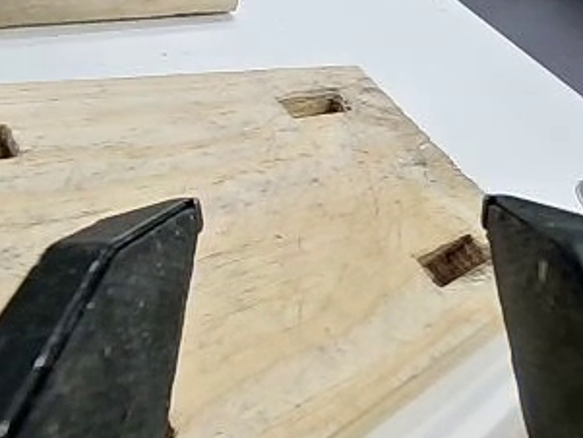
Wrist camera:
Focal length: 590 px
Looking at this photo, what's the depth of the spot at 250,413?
Its depth is about 13.8 cm.
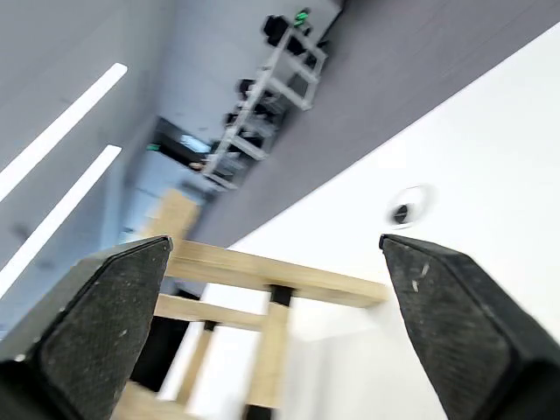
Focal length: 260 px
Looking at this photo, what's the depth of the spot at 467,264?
Its depth is about 6.3 cm.
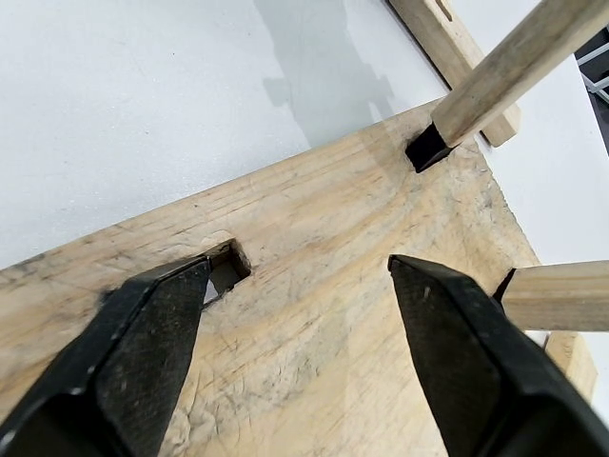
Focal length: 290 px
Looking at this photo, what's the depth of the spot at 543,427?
Its depth is about 11.6 cm.
